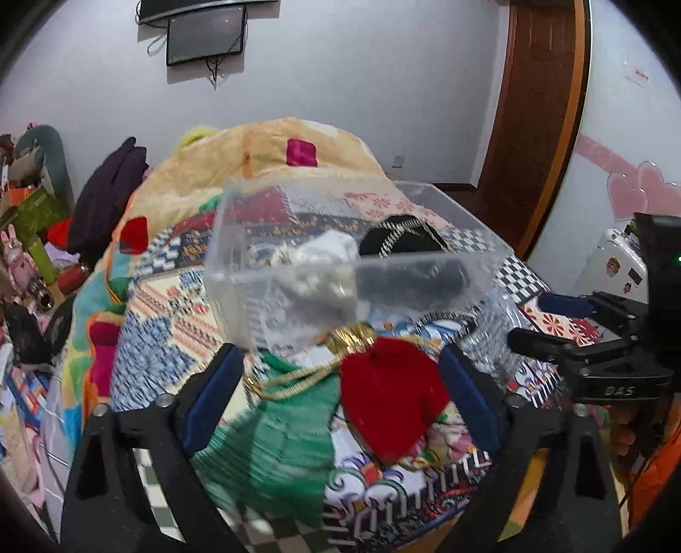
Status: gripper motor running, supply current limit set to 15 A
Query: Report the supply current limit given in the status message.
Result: The supply current limit is 15 A.
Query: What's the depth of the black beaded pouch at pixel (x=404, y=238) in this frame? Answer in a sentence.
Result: The image puts the black beaded pouch at pixel (x=404, y=238) at a depth of 9.3 in.
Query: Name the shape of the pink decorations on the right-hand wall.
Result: Hearts
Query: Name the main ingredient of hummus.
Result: Chickpeas
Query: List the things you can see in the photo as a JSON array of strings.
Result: ["clear plastic bin", "red pouch", "green pouch", "black pouch", "white pouch", "patterned bedspread", "robot grippers", "wall-mounted screen", "brown door", "pink heart wall decorations", "pink stuffed toy"]
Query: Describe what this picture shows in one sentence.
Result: Robot grippers reach toward a clear plastic bin and several colourful fabric pouches on a patterned bedspread in a cluttered bedroom.
